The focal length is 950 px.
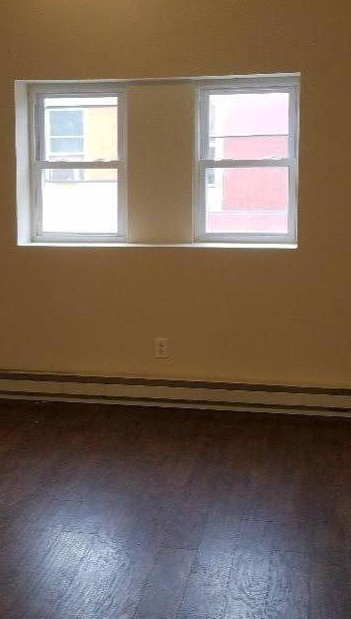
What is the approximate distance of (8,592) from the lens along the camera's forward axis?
3165mm

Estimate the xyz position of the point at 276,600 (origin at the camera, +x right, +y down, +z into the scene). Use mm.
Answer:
(334, 965, 3118)

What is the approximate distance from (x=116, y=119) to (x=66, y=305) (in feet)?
3.91

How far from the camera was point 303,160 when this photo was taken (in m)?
5.42

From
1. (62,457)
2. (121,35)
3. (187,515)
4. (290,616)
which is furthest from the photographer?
(121,35)

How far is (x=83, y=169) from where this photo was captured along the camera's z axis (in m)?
5.98

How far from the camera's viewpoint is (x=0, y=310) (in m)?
5.89

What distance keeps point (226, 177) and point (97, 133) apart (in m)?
0.87

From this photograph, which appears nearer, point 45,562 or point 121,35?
point 45,562

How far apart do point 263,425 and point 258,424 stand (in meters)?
0.03

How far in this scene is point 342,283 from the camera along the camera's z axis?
5425 mm

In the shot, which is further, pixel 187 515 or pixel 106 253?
pixel 106 253

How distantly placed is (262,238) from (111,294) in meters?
0.98

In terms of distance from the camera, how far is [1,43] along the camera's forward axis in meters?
5.71

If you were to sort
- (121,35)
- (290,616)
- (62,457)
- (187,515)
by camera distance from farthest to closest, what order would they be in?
(121,35), (62,457), (187,515), (290,616)

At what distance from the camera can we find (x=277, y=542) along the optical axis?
3.63m

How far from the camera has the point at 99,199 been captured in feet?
19.6

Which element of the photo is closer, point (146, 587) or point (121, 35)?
point (146, 587)

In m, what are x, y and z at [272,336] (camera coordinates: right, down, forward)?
(0.57, 0.16, 5.54)

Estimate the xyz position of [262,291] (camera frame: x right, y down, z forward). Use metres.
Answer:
(0.51, -0.11, 5.53)

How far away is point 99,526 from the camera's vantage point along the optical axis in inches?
149

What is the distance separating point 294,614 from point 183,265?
291 cm

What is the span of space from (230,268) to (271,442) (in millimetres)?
1135
